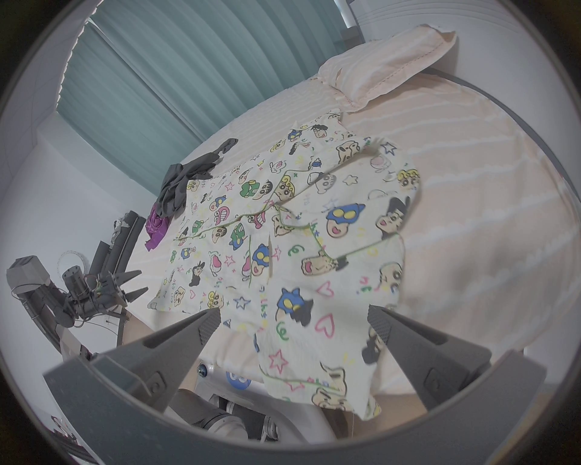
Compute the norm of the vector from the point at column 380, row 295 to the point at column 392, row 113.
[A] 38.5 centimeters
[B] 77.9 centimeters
A

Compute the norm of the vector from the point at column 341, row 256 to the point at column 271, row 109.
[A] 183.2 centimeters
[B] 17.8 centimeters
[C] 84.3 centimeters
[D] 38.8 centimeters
C

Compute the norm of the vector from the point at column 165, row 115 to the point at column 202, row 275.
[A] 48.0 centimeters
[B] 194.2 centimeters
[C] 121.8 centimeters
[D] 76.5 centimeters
B

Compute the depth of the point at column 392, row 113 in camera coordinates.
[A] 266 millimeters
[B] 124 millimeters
A

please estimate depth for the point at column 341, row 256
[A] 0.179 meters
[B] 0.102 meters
A

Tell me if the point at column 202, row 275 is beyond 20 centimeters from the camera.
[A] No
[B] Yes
B

